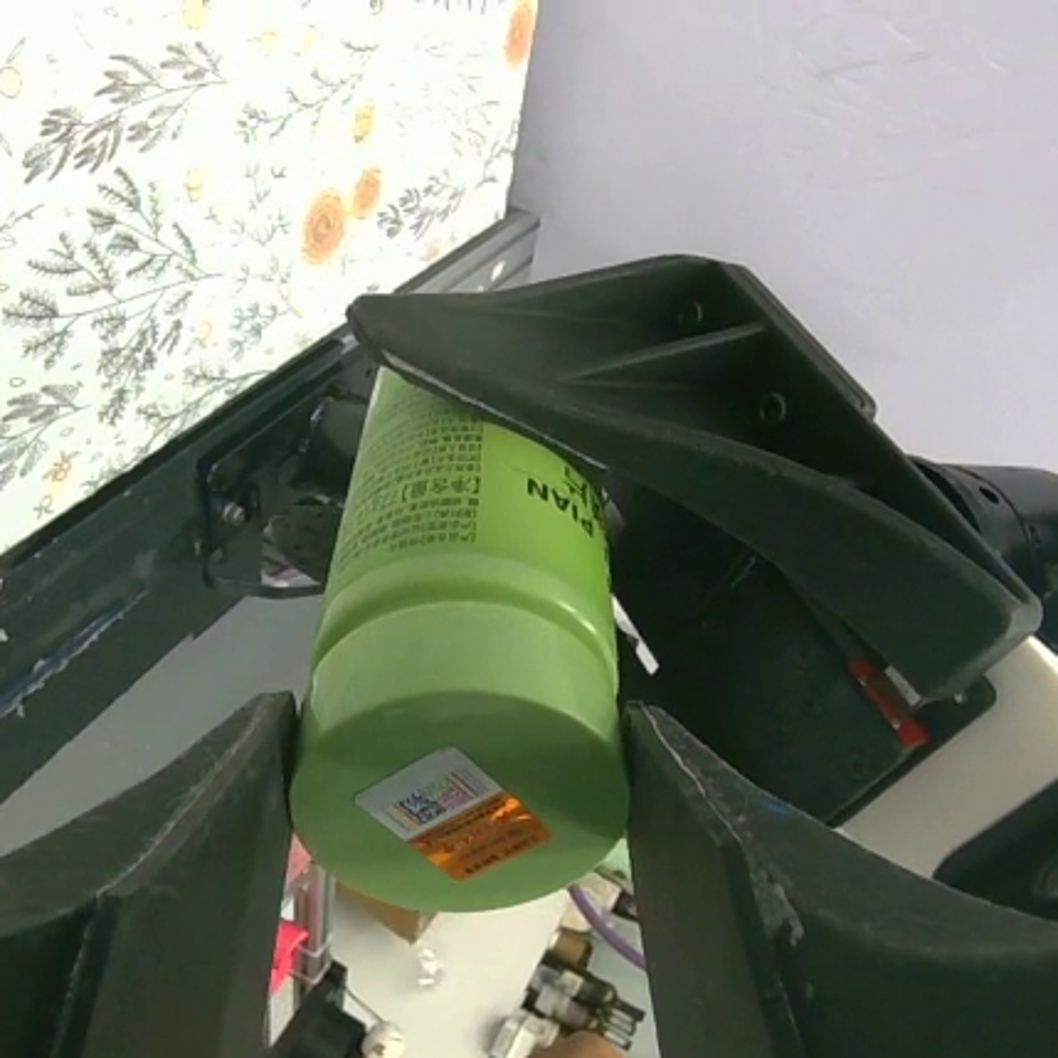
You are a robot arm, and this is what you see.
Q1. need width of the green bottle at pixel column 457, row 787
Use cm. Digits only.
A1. 4.5

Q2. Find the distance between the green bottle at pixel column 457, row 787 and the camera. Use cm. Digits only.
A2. 13.3

